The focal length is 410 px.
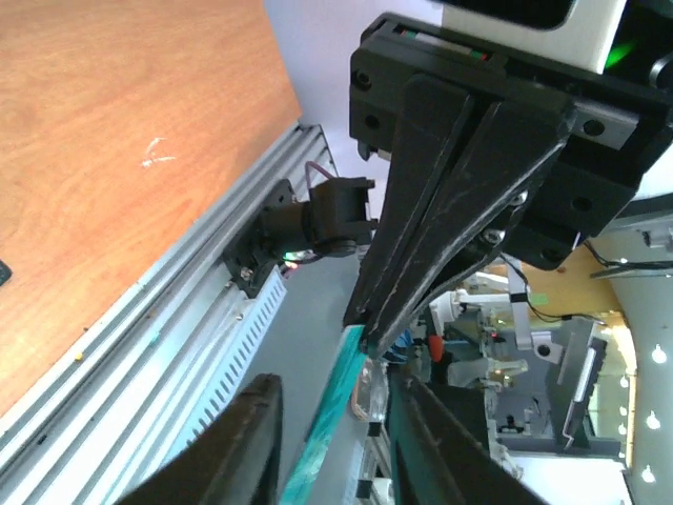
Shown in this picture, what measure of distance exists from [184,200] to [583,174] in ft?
1.20

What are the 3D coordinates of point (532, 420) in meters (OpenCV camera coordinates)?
(1.621, 1.388, 3.317)

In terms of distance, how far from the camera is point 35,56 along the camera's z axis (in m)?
0.29

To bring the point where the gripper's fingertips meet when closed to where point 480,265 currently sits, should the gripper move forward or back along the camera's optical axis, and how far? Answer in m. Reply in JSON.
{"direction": "forward", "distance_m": 0.053}

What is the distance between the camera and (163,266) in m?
0.38

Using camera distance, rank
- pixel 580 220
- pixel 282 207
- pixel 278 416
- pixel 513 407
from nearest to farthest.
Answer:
pixel 278 416, pixel 580 220, pixel 282 207, pixel 513 407

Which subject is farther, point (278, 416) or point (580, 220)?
point (580, 220)

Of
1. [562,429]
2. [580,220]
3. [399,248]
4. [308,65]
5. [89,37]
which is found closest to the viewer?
[399,248]

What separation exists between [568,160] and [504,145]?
3.6 cm

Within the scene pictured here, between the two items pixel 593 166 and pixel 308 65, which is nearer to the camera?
pixel 593 166

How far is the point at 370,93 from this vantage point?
140 millimetres

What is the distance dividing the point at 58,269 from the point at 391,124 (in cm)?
25.9

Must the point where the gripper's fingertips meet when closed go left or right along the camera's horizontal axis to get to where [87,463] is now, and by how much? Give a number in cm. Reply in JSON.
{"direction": "left", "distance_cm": 17.2}

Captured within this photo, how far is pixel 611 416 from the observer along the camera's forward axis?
397.1cm

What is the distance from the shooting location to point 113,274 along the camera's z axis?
32.5 centimetres

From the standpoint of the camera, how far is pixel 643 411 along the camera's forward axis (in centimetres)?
388.1

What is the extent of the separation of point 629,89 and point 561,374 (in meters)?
0.73

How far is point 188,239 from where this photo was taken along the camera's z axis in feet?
1.35

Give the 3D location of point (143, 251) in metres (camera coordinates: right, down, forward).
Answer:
(-0.165, 0.002, 0.357)

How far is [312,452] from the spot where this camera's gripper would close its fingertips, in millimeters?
18

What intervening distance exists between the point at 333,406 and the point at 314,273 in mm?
571

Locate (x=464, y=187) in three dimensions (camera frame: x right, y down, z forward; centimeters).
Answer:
(3.5, -1.6, 10.9)

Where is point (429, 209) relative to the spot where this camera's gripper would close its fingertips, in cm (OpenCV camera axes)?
(2.5, -4.4, 1.6)

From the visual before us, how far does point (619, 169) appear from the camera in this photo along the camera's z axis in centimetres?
12.7

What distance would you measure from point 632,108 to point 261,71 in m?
0.56

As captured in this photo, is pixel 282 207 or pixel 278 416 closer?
pixel 278 416

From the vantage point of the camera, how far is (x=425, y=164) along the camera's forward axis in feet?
0.37
